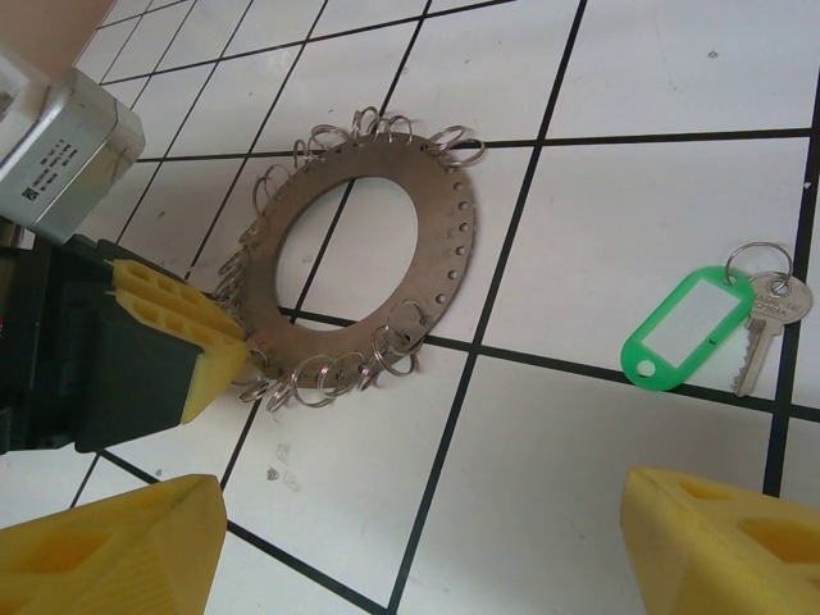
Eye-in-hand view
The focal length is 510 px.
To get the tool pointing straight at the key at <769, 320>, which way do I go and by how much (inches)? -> Shift it 4.3 inches right and 0.0 inches up.
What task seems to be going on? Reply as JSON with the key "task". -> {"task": "handling a metal ring plate with small wire rings"}
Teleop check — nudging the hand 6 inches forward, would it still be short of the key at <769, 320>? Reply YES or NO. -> NO
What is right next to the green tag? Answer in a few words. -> a silver key
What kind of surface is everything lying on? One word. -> Tiles
